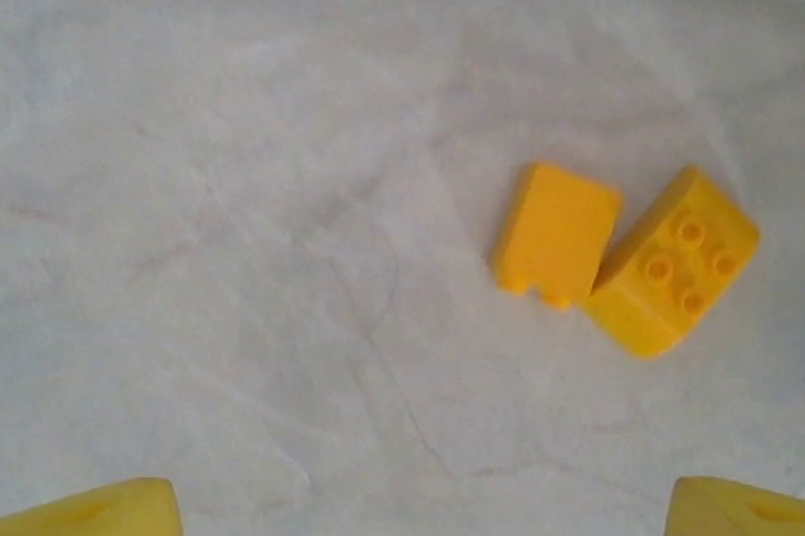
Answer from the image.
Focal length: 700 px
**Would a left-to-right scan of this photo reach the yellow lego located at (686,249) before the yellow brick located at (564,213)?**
no

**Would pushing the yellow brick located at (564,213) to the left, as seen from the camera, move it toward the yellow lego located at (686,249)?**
no

